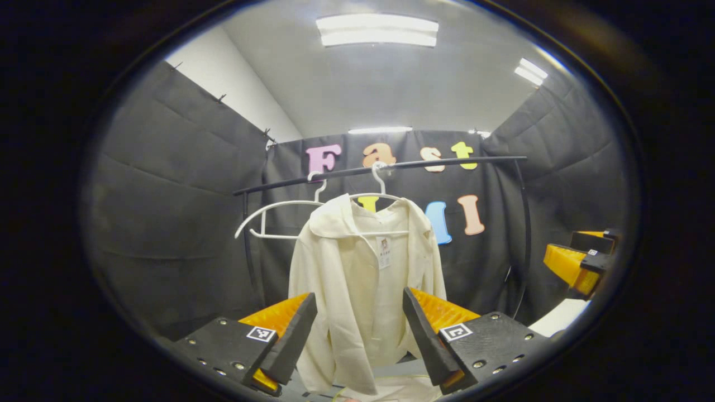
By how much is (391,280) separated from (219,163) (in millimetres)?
1061

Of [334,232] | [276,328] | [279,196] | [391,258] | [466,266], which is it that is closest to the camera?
[276,328]

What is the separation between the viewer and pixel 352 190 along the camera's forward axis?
1.105 meters

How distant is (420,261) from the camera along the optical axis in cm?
41.4

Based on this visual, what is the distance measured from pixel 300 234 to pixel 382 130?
1253 mm

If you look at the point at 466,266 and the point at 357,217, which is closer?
the point at 357,217

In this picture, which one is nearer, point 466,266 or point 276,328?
point 276,328

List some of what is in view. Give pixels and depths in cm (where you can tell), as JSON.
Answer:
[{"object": "empty white hanger", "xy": [268, 214]}, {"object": "cream shirt", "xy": [363, 285], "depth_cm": 31.5}, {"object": "black rail", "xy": [394, 166], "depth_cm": 43.9}]

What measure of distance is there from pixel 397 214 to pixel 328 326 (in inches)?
13.37

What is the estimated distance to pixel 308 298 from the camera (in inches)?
5.35

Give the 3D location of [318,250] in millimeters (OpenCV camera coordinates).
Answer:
(-66, 93, 298)

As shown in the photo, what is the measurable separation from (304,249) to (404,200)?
28.3cm

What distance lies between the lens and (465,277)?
75.9 cm

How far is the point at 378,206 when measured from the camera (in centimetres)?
102.2

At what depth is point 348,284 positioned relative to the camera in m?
0.321

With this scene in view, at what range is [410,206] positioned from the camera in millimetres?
433

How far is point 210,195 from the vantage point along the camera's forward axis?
70.8cm

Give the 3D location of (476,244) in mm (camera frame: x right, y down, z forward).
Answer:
(674, 260, 815)
